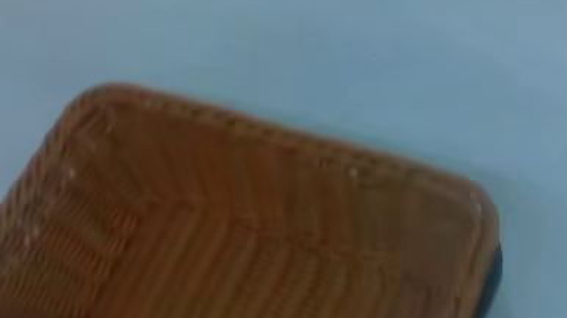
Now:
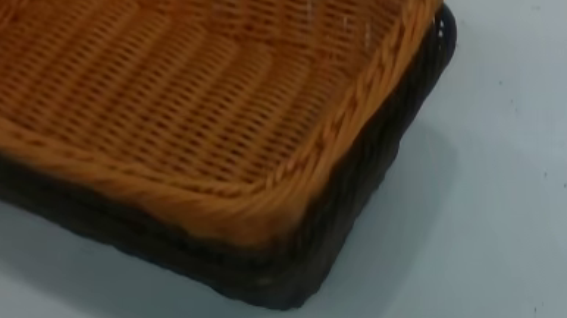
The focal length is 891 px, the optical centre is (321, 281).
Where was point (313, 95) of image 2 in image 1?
[384, 299]
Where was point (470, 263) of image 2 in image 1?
out of view
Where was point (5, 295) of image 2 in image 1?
out of view
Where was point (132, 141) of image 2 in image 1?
out of view
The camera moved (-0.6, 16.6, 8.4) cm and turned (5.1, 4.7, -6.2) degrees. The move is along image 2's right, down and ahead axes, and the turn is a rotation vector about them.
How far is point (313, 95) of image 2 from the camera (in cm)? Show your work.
Same point in image 1: (384, 299)
Lens distortion: small
With the camera's turn undone = (384, 299) rotated by (-5.1, -4.7, 6.2) degrees = (304, 381)
Disparity in y = 381 - 95 = 286 px
Pixels from centre = 381 - 281 = 100 px
Depth = (focal length × move down - pixels from centre × move ahead) / disparity = (891 × 16.6 - 100 × 8.4) / 286 = (14790.6 - 840) / 286 = 13950.6 / 286 = 48.8 cm
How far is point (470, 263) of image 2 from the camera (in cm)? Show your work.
Same point in image 1: out of view, so can't triangulate
Estimated depth ≈ 42.9 cm
